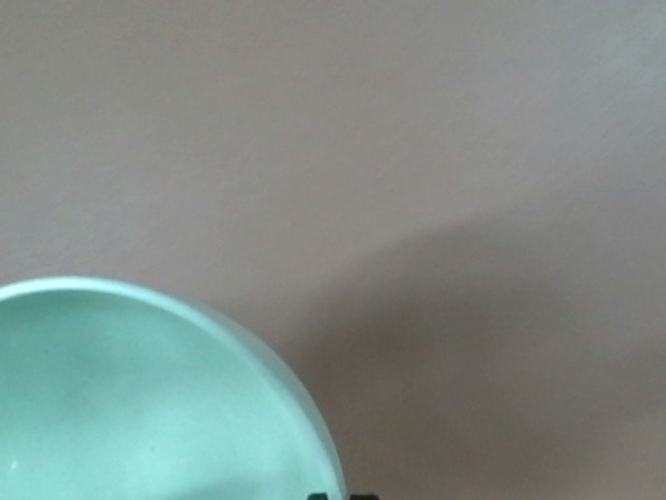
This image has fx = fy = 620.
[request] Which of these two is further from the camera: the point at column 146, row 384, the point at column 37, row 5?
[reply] The point at column 37, row 5.
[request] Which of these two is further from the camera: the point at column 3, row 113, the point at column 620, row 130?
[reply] The point at column 3, row 113.
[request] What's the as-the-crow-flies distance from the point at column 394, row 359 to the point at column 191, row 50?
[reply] 6.6 inches.
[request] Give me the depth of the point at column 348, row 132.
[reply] 10.9 inches.
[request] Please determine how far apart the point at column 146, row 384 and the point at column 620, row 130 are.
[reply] 8.2 inches.
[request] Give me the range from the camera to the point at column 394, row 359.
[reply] 11.0 inches.
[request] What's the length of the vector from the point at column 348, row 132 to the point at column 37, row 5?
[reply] 6.2 inches.
